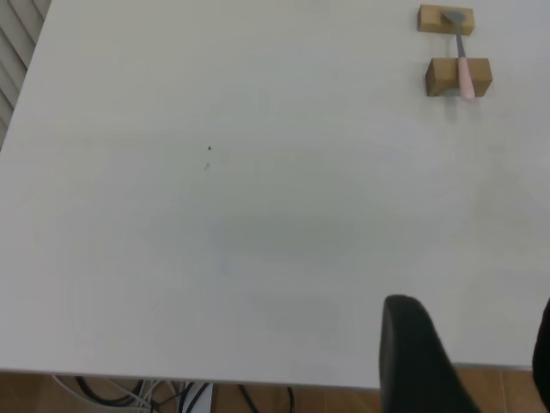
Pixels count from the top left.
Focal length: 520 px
Along the camera's viewing axis, the point at 400,95 is 57.8 centimetres out.
Taking depth into account, the point at 175,253 and the point at 386,205 are 20.9 centimetres apart.
Seen from the camera, the point at 185,231 lies at a depth of 50.8 centimetres.
